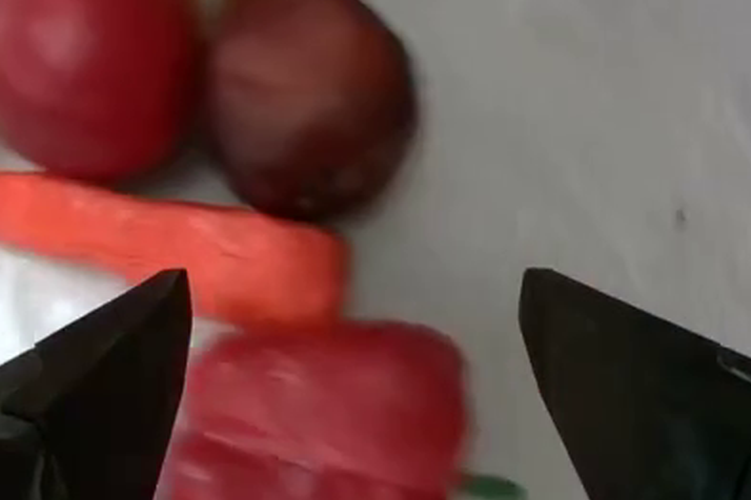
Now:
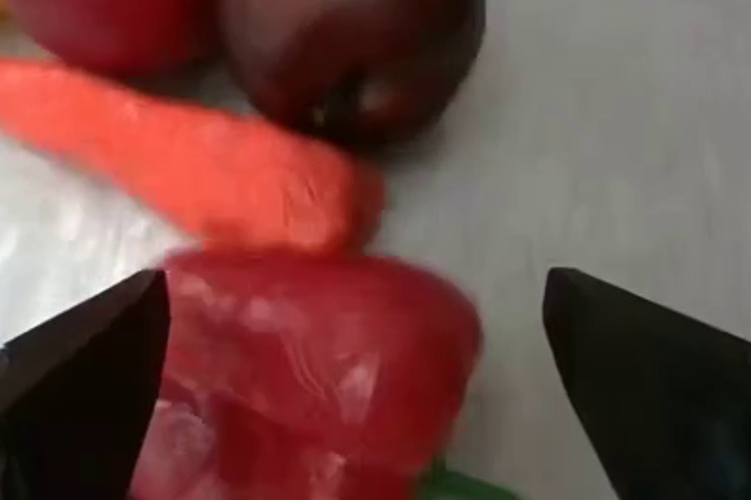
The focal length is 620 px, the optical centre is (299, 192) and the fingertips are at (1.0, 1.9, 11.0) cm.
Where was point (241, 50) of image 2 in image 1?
[233, 157]
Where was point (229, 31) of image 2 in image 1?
[220, 142]
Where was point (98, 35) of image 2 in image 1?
[88, 150]
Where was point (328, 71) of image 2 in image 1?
[312, 170]
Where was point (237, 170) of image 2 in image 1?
[240, 260]
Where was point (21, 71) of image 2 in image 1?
[7, 186]
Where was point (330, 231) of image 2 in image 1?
[325, 298]
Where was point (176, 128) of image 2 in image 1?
[177, 229]
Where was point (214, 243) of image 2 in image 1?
[222, 320]
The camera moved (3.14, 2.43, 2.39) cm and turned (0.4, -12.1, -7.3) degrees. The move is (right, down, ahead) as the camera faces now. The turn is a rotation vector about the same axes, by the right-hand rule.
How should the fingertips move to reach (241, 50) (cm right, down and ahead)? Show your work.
Same point in image 1: (233, 157)
Lens distortion: small
With the camera's turn undone = (233, 157) rotated by (-0.4, 12.1, 7.3) degrees = (369, 162)
Parallax in x = 369 - 241 = 128 px
Pixels from centre = 369 - 299 = 70 px
Depth = (focal length × move right - pixels from centre × move ahead) / parallax = (620 × 3.14 - 70 × 2.39) / 128 = (1946.8 - 167.3) / 128 = 1779.5 / 128 = 13.9 cm
Right of the camera = (x - centre x) × depth / focal length = (241 - 299) × 13.9 / 620 = -1.3 cm
Down from the camera = (y - centre y) × depth / focal length = (50 - 192) × 13.9 / 620 = -3.2 cm
From the fingertips = (right, down, depth) - fingertips = (-1.3, -3.2, 13.9) - (1.0, 1.9, 11.0) = (-2.3, -5.1, 2.9) cm
Would closing now pinch that exact spot? no
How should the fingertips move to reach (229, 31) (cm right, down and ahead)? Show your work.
Same point in image 1: (220, 142)
Lens distortion: small
With the camera's turn undone = (220, 142) rotated by (-0.4, 12.1, 7.3) degrees = (358, 145)
Parallax in x = 358 - 229 = 129 px
Pixels from centre = 358 - 299 = 59 px
Depth = (focal length × move right - pixels from centre × move ahead) / parallax = (620 × 3.14 - 59 × 2.39) / 129 = (1946.8 - 141.01) / 129 = 1805.79 / 129 = 14.0 cm
Right of the camera = (x - centre x) × depth / focal length = (229 - 299) × 14.0 / 620 = -1.6 cm
Down from the camera = (y - centre y) × depth / focal length = (31 - 192) × 14.0 / 620 = -3.6 cm
From the fingertips = (right, down, depth) - fingertips = (-1.6, -3.6, 14.0) - (1.0, 1.9, 11.0) = (-2.6, -5.5, 3.0) cm
Would closing now pinch that exact spot? no
